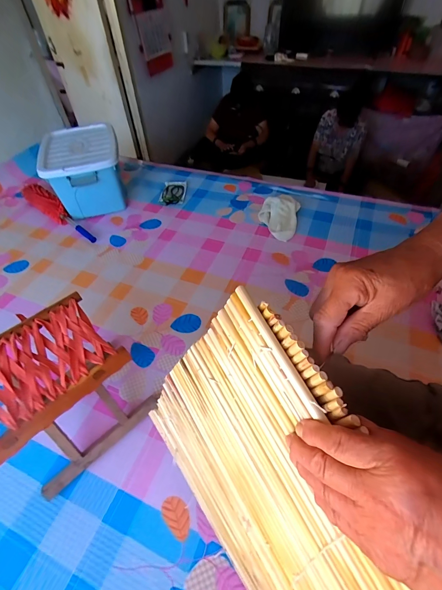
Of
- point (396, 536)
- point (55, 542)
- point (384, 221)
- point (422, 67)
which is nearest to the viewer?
point (396, 536)

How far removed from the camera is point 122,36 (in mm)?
1742

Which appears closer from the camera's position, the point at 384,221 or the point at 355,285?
the point at 355,285

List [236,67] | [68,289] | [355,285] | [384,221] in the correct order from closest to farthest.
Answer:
[355,285] → [68,289] → [384,221] → [236,67]

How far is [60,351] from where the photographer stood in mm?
557

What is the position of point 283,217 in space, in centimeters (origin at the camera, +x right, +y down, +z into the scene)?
(23.8, -29.3, 110.3)

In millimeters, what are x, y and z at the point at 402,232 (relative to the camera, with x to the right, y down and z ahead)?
(655, -224, 1052)

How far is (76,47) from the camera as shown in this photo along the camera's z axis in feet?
5.825

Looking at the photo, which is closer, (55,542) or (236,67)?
(55,542)

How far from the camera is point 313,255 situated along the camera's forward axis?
1.016 metres

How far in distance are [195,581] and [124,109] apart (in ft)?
7.572

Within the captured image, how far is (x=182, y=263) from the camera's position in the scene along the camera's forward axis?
1.072 metres

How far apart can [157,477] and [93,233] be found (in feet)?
2.957

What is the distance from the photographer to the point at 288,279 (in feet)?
3.179

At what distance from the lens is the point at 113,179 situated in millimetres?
1116

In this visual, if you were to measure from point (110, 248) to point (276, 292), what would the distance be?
0.630 meters

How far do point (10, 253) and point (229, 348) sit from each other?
1.128 metres

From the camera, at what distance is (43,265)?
1037mm

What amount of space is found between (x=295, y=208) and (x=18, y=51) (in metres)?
1.359

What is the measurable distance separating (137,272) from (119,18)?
167.5 cm

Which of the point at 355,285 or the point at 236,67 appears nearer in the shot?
the point at 355,285

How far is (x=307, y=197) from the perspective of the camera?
120.5 centimetres

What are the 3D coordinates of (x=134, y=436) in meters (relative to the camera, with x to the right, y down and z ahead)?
(-0.201, 0.327, 0.675)
